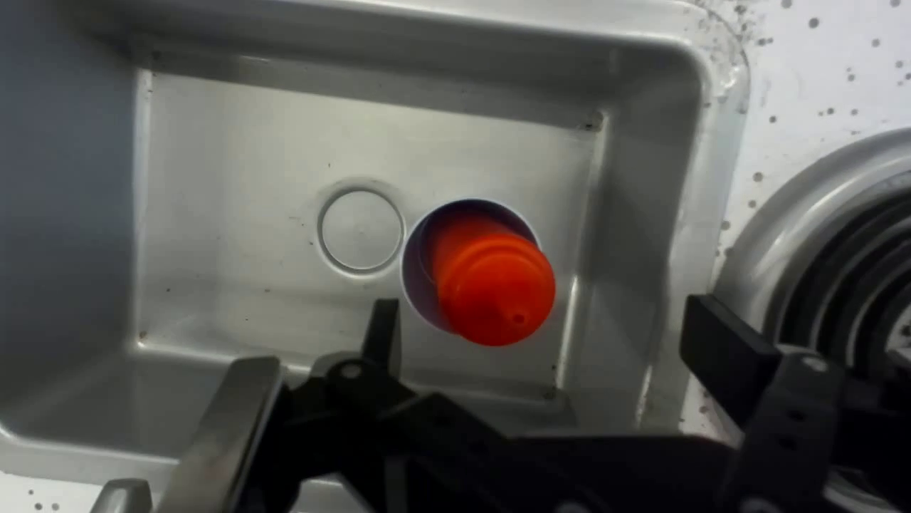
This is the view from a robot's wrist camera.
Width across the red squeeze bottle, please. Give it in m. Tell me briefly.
From the image, the width of the red squeeze bottle is estimated at 0.033 meters.

